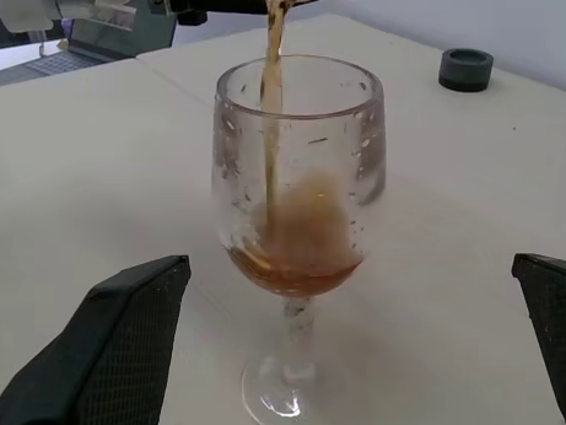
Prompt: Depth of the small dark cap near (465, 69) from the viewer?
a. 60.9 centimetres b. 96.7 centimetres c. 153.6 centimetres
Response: a.

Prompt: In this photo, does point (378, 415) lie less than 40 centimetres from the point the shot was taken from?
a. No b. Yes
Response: b.

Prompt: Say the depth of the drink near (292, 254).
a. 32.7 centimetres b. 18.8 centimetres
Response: b.

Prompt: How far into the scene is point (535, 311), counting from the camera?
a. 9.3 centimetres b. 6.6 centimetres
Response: a.

